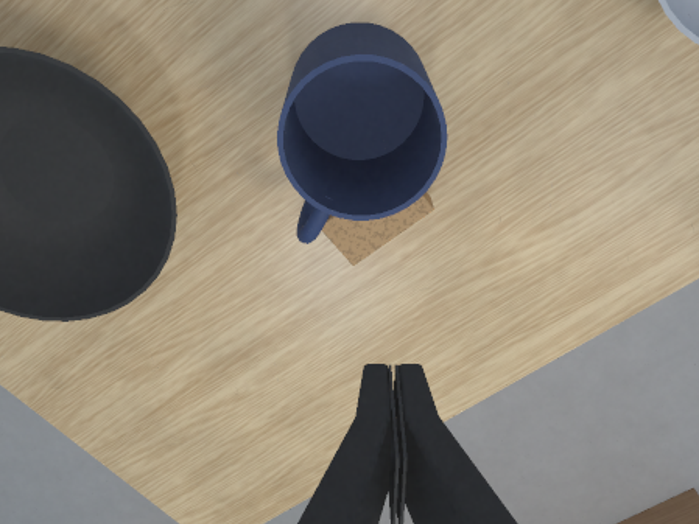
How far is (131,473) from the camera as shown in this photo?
57.8 cm

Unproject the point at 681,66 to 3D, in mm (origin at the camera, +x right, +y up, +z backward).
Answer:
(200, 118, -426)

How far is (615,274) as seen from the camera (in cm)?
49.2

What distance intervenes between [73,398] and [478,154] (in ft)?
1.175

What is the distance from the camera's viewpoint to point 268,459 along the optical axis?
57.1 centimetres

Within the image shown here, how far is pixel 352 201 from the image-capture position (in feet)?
1.270

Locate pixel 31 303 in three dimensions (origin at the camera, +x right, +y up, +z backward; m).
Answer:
(-0.207, -0.028, -0.453)

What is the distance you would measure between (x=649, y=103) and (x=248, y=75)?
24.8 centimetres

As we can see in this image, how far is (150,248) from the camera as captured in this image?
44.7 centimetres

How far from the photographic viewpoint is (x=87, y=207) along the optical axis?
0.462 m

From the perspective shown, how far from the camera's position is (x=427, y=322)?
510mm

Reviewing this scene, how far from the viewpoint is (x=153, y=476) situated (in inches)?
22.81
